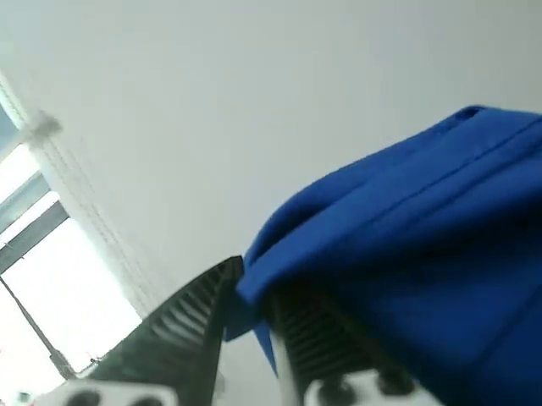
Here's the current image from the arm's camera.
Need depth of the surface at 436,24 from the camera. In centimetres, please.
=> 37.7cm
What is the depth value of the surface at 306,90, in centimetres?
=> 45.0cm
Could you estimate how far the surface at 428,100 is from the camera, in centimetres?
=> 39.4cm
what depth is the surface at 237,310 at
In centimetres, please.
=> 12.3cm
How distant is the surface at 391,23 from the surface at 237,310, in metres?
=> 0.374m
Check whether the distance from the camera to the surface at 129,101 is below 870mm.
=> yep
